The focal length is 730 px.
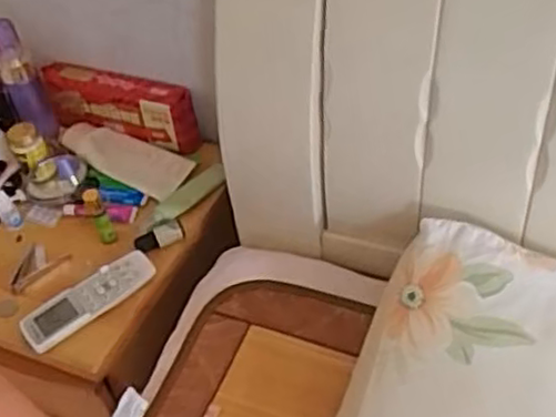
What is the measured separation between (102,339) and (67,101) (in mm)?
380

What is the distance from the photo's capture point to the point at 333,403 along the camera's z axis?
27.68 inches

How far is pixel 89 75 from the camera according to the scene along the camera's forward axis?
3.341ft

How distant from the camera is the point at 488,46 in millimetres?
687

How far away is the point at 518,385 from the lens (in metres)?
0.589

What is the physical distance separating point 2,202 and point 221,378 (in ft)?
1.350

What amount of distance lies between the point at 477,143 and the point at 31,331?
0.526 meters

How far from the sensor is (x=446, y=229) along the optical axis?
0.698 metres

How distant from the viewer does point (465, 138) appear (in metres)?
0.764

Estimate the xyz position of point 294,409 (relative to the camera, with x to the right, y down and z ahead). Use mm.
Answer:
(16, 194, 702)

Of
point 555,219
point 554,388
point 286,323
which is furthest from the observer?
point 286,323

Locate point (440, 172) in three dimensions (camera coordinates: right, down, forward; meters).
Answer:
(0.177, -0.039, 0.792)

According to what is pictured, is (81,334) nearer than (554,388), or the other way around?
(554,388)

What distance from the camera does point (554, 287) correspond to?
2.125 feet

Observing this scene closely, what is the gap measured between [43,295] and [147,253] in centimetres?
12.8

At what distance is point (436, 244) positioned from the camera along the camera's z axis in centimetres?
69.0

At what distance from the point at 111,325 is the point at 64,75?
0.386m

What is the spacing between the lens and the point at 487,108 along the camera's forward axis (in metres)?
0.736

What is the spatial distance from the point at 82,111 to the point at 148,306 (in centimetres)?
33.4

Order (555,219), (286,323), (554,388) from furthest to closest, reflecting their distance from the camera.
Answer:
(286,323) > (555,219) > (554,388)

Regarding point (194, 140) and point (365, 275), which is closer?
point (365, 275)

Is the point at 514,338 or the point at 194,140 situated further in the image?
the point at 194,140

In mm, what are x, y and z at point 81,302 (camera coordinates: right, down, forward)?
(-221, 106, 833)
